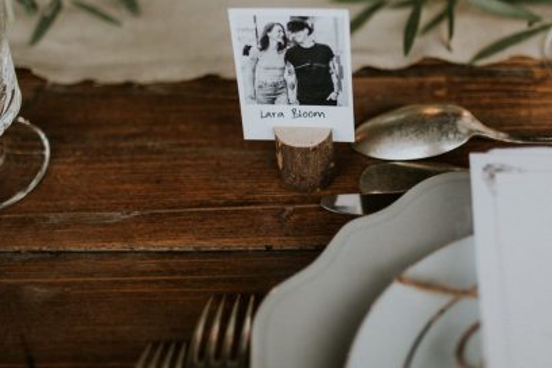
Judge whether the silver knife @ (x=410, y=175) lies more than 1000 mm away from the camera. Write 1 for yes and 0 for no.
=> 0
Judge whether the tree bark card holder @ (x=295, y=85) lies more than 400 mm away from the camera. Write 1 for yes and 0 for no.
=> 1
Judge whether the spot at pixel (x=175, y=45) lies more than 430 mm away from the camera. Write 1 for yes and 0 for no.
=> 1
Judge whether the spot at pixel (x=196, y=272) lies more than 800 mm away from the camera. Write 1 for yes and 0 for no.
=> 0
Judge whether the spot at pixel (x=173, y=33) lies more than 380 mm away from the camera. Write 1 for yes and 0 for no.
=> 1
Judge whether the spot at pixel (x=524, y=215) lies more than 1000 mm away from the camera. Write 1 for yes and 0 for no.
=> 0
